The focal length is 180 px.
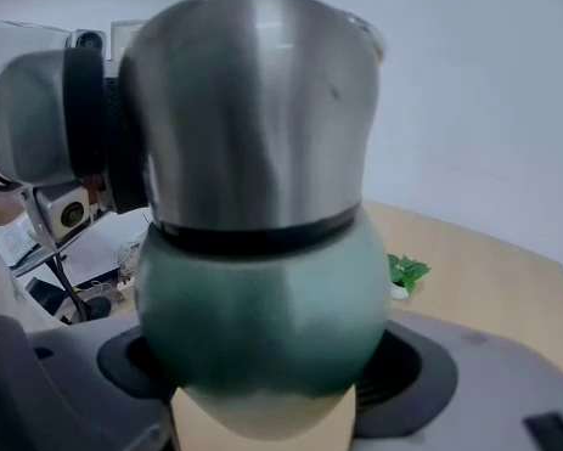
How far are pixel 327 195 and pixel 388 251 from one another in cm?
55.4

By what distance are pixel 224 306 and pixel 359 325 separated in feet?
0.176

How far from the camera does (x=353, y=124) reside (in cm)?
6.8

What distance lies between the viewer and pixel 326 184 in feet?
0.225

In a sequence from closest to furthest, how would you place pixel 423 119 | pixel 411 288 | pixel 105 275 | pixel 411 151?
pixel 411 288 → pixel 423 119 → pixel 411 151 → pixel 105 275

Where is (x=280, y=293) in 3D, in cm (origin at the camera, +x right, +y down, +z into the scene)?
(0.0, 2.4, 6.3)

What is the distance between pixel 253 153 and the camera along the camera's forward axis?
2.37 inches

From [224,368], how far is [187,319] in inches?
1.01

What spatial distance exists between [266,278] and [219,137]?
5.2 centimetres

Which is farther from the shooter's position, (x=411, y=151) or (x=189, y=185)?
(x=411, y=151)

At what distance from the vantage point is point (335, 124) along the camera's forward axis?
0.064 m

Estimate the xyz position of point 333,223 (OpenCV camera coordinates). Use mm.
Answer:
(22, -1, 75)

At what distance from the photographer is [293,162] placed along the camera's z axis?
0.207ft

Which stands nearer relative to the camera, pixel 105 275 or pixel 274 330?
pixel 274 330

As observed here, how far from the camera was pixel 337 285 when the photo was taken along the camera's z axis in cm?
6.7

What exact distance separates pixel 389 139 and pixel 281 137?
91.4 centimetres

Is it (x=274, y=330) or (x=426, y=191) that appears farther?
(x=426, y=191)

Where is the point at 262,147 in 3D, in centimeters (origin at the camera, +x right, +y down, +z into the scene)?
(-0.7, -2.7, 6.0)

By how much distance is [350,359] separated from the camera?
0.069 metres

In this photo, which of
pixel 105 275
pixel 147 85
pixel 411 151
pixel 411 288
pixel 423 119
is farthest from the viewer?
pixel 105 275

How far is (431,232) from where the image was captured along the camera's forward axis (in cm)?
58.8

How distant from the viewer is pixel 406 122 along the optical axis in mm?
651

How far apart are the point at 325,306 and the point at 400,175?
91.5 centimetres
